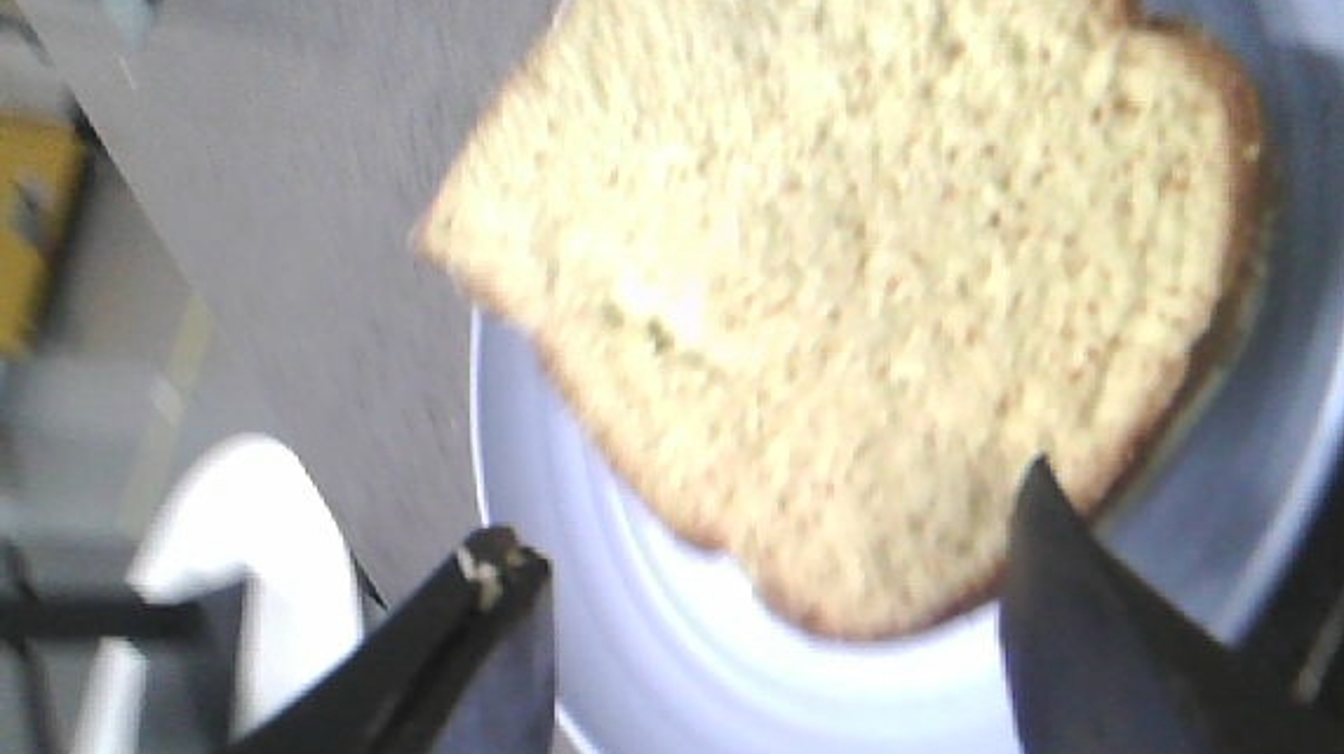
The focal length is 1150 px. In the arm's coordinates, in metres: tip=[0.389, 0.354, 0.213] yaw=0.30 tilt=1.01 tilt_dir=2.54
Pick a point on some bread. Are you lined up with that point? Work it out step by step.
Bread: at (854, 203)
Spot straight below the gripper: (994, 624)
Error right in the image ≈ -0.013 m
Error up in the image ≈ 0.059 m
Image right, in the arm's axes = (cos(yaw), sin(yaw)) = (cos(0.30), sin(0.30)) = (0.955, 0.296)
Image up, in the arm's axes = (-sin(yaw), cos(yaw)) = (-0.296, 0.955)
Move = error right × image right + error up × image up = -0.013 × (0.955, 0.296) + 0.059 × (-0.296, 0.955) = (-0.030, 0.052) m
Target = tip + move = (0.389, 0.354) + (-0.030, 0.052) = (0.359, 0.406) m
Length of the move = √((-0.030)² + 0.052²) = 0.060 m
Lined up (within 0.02 m)? 0.060 ≥ 0.02, so no
